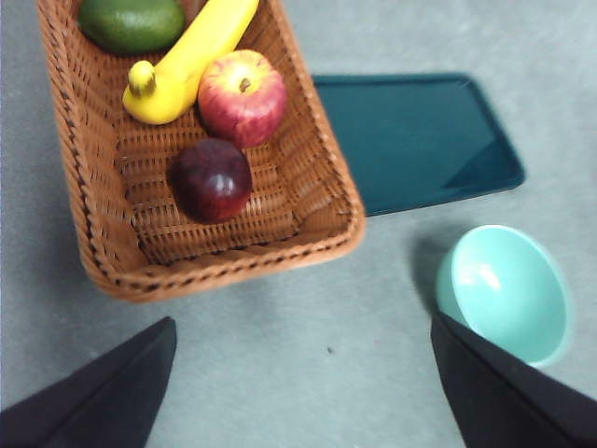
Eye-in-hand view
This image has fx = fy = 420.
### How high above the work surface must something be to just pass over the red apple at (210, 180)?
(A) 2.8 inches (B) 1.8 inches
A

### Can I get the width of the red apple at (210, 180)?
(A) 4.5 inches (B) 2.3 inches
B

